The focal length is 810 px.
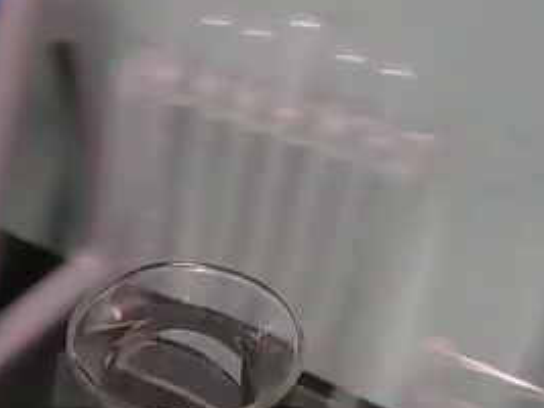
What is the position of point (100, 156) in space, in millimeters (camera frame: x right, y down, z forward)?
(-105, -29, 484)

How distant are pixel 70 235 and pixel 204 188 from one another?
128mm

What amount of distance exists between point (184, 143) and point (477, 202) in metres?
0.169

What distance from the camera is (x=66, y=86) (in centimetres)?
44.4

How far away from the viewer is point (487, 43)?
0.398 metres

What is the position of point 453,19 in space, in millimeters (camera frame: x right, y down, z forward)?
(86, -90, 400)

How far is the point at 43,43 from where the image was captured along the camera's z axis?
0.388 meters

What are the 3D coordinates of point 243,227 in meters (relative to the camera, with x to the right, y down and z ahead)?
(-0.018, 0.013, 0.493)

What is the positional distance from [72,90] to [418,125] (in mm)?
189

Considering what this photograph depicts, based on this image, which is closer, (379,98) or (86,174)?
(379,98)

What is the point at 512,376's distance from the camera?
0.459m

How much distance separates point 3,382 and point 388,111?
25.8 centimetres

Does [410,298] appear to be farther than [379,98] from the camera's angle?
Yes

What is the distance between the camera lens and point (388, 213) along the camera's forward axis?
0.454m

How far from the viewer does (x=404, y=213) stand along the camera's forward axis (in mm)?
451

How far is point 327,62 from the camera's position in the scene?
0.380 meters

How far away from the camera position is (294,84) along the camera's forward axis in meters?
0.387

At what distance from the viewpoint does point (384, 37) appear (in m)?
0.417

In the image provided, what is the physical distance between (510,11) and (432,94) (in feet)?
0.180

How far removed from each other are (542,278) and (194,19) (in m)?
0.217
